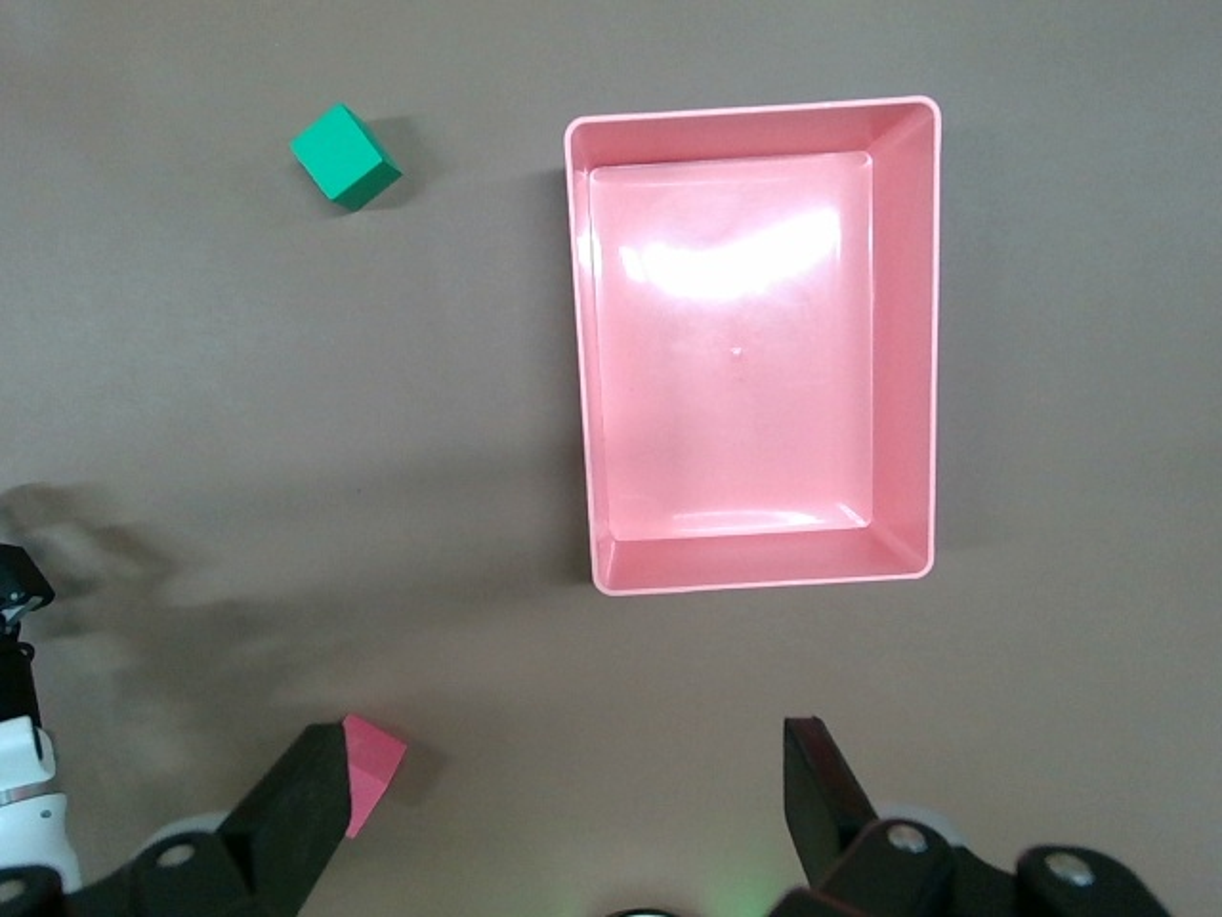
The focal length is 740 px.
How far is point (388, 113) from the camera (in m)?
0.558
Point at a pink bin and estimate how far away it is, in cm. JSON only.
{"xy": [753, 344], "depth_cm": 59.0}
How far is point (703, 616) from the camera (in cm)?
63.5
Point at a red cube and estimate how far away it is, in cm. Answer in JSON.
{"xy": [373, 767], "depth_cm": 61.3}
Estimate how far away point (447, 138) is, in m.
0.561
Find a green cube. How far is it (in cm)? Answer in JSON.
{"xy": [344, 159], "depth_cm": 52.2}
